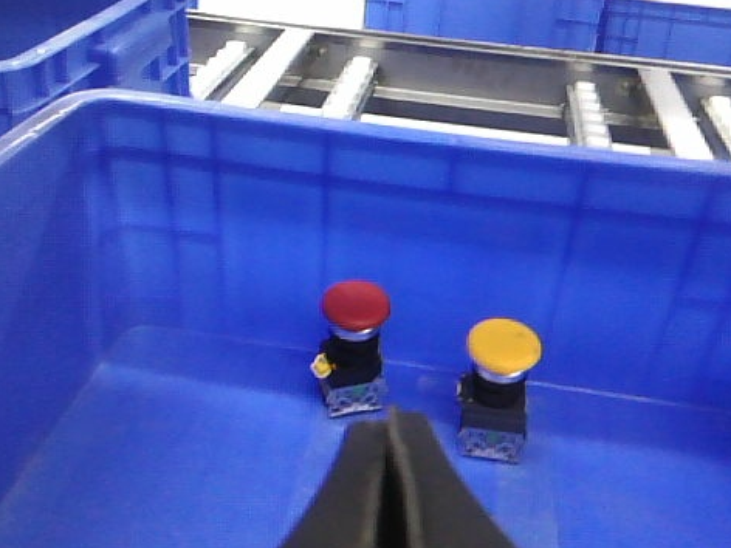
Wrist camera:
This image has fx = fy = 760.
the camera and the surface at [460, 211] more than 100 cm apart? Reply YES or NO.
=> NO
